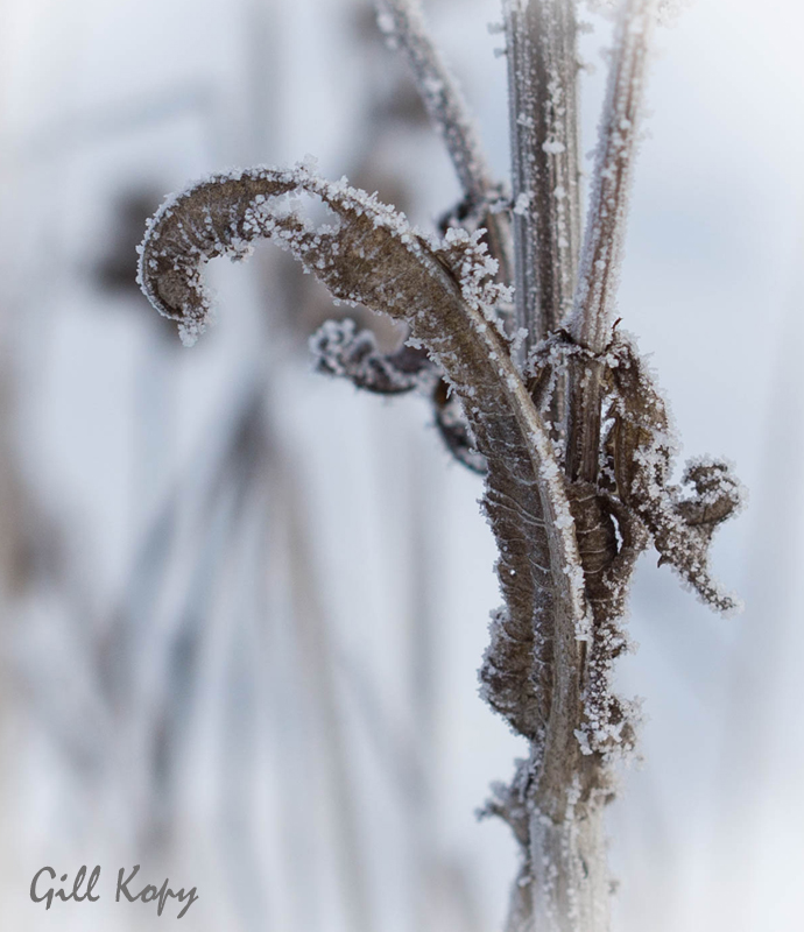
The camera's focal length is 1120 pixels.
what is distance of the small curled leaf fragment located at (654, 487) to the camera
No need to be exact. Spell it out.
nine centimetres
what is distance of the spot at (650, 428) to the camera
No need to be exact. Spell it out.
nine centimetres
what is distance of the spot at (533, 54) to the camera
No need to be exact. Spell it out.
ten centimetres
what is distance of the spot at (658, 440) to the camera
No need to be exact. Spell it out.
nine centimetres
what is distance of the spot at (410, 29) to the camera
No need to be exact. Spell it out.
twelve centimetres
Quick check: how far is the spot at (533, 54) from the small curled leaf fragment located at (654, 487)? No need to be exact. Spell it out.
four centimetres
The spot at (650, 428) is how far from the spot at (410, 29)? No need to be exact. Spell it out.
five centimetres
